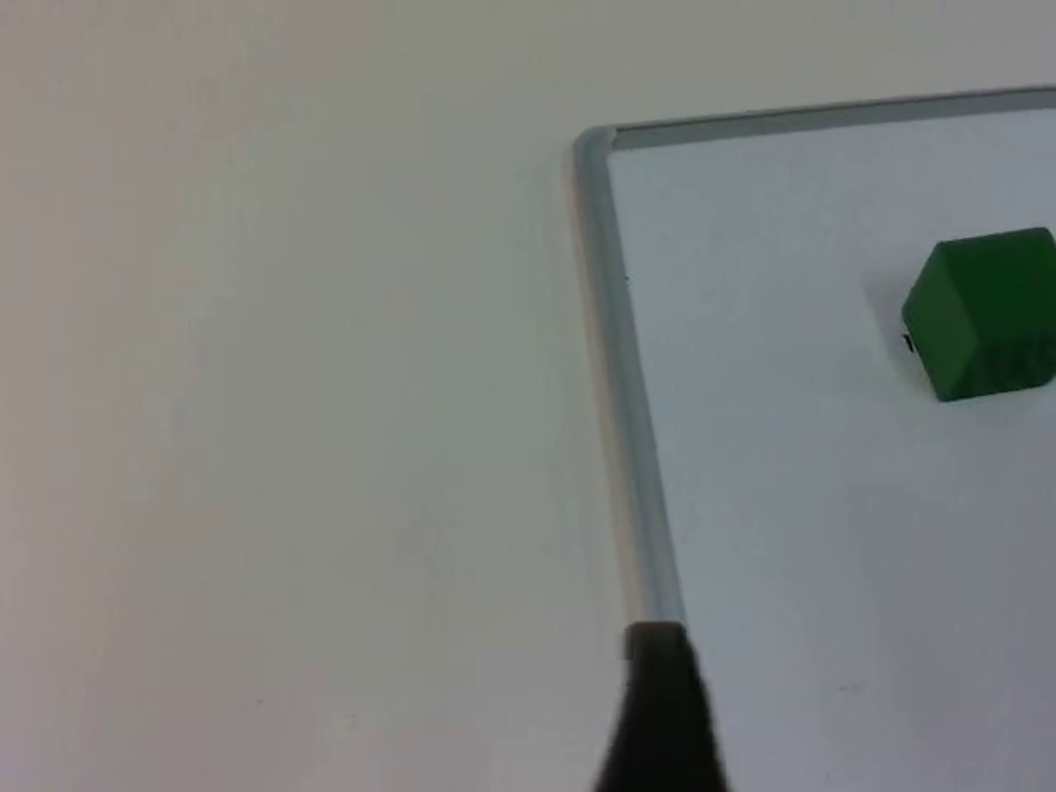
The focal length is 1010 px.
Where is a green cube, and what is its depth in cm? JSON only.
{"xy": [980, 304], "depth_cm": 40.1}
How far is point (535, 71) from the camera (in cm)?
55.4
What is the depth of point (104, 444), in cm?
43.9
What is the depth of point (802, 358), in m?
0.45
